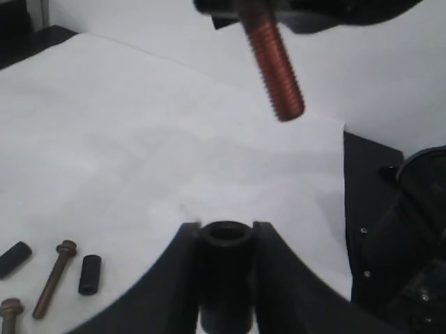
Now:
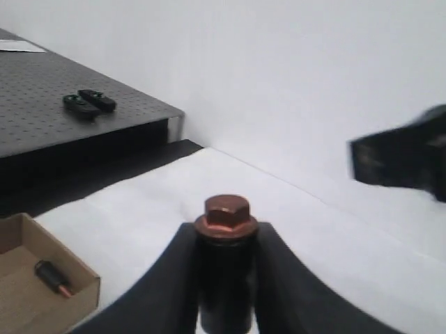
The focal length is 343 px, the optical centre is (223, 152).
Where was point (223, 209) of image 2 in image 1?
moved
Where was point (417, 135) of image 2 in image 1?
moved
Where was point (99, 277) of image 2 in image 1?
out of view
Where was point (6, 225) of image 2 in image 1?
out of view
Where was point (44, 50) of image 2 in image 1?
out of view
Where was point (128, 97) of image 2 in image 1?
out of view
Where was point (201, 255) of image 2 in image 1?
on the gripper
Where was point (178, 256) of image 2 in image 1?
on the gripper
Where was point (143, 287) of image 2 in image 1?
on the gripper
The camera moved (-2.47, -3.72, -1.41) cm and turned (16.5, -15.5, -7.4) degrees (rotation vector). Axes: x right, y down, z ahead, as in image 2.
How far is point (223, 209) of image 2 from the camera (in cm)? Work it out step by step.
Same point in image 1: it moved, so can't triangulate
Depth ≈ 10.7 cm
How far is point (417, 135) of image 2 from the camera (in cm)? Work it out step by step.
Same point in image 1: it moved, so can't triangulate
Depth ≈ 17.3 cm
